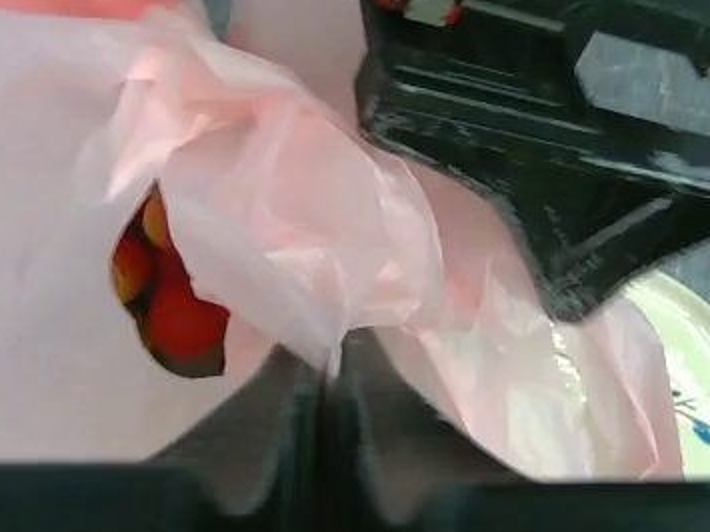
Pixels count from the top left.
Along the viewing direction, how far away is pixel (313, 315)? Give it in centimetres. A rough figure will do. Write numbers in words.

thirteen centimetres

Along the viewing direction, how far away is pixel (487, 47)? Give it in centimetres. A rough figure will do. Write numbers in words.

seventeen centimetres

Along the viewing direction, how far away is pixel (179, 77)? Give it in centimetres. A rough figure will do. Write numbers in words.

fourteen centimetres

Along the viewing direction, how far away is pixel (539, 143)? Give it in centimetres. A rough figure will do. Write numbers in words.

sixteen centimetres

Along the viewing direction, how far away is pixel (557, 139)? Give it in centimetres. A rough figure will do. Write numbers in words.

seventeen centimetres

